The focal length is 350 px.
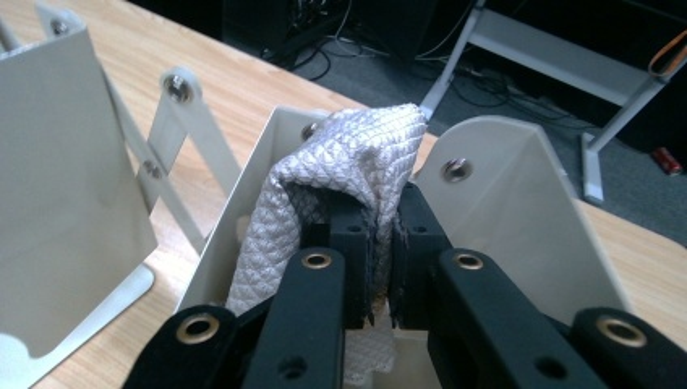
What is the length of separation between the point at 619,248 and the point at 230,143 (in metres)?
0.37

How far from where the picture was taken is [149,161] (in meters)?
0.17

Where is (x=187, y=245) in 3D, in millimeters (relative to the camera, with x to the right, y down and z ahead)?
(-106, 35, 240)

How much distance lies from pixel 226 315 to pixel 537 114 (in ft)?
6.44

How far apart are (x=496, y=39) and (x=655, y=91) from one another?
24.23 inches

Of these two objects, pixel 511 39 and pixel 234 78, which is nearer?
pixel 234 78

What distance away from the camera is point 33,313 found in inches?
6.28

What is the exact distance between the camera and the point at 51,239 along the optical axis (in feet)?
0.49

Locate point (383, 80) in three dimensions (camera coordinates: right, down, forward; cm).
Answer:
(18.9, -53.3, 164.4)

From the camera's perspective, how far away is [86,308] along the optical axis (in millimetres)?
193

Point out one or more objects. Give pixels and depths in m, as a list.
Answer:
- quilted white cloth (341, 170): 0.085 m

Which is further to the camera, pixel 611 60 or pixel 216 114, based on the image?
pixel 611 60

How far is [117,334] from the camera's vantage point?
0.20 m

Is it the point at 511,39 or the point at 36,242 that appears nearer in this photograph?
the point at 36,242

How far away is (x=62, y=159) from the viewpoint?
0.447ft

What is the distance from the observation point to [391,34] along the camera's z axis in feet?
5.13

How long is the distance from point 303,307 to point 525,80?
81.37 inches

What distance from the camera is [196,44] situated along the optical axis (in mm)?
403
